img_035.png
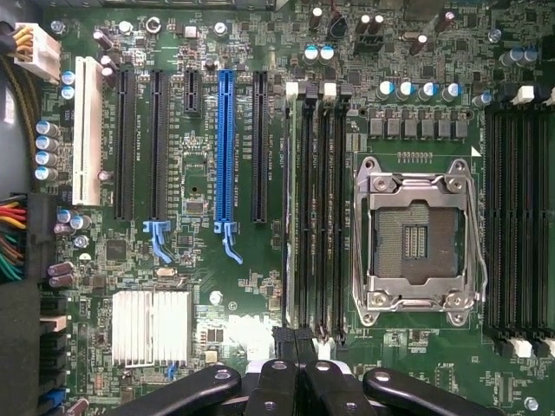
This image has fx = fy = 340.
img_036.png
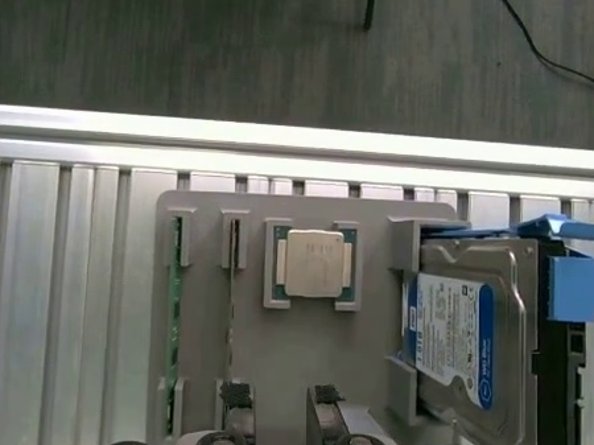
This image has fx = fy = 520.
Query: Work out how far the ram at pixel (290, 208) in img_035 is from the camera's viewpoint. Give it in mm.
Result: 207 millimetres.
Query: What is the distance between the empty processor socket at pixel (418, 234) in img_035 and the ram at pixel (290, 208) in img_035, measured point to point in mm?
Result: 81 millimetres.
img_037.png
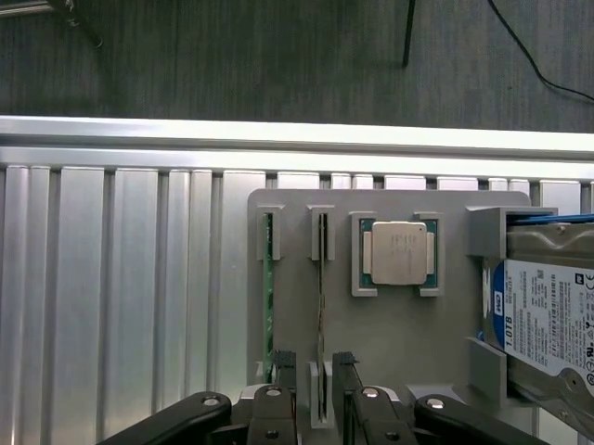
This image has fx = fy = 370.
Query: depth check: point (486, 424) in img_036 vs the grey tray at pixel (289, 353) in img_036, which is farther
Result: The grey tray at pixel (289, 353) in img_036.
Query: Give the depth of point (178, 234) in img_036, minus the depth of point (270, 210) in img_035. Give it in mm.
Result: 111 millimetres.
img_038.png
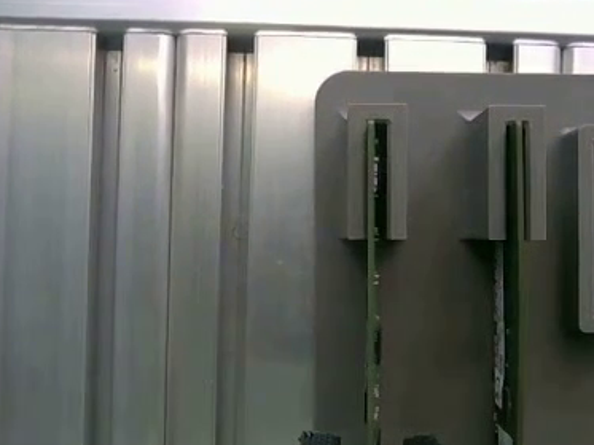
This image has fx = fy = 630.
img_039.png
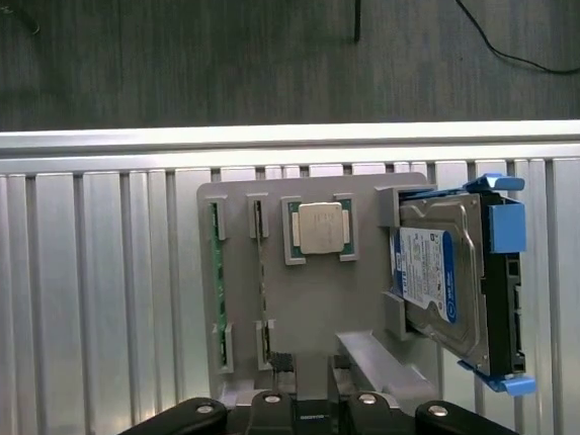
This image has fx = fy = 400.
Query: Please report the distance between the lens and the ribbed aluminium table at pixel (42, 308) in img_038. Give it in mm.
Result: 193 millimetres.
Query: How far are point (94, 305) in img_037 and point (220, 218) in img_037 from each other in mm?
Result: 111 millimetres.
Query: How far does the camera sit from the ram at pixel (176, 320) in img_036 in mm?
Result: 330 millimetres.
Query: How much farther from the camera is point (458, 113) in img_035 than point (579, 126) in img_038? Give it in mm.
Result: 34 millimetres.
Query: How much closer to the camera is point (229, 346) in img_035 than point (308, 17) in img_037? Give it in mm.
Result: 919 millimetres.
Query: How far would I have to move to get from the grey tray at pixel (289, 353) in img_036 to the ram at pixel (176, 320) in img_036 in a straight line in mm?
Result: 79 millimetres.
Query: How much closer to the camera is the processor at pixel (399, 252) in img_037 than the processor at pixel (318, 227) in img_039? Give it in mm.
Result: 93 millimetres.
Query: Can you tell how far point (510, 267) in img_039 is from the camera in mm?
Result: 217 millimetres.
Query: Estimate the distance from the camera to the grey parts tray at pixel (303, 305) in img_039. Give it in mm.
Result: 354 millimetres.
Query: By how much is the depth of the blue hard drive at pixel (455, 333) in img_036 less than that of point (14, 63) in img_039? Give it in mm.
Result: 844 millimetres.
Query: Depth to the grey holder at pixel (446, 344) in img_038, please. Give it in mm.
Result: 179 millimetres.
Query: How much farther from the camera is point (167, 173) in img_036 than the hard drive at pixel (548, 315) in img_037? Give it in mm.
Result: 156 millimetres.
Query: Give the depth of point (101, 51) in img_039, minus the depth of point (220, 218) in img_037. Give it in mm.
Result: 881 millimetres.
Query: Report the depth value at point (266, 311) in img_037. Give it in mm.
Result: 241 millimetres.
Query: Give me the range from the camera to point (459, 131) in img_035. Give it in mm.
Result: 207 millimetres.
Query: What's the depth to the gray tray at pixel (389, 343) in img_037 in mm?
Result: 261 millimetres.
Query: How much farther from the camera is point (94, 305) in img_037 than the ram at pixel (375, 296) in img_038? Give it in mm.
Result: 99 millimetres.
